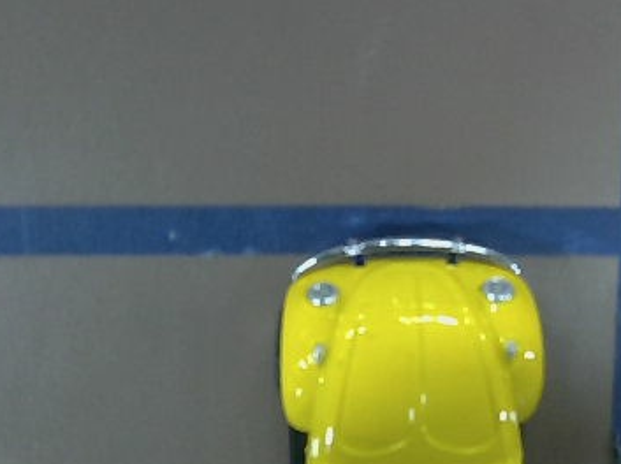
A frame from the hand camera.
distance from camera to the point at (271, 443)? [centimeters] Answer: 16.5 cm
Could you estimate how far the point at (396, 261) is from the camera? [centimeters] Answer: 14.5 cm
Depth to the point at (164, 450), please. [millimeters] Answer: 166 mm
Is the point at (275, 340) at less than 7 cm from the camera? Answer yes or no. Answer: no
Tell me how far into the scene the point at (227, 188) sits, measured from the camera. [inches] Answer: 6.3 in
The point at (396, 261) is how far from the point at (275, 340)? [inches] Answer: 1.3 in
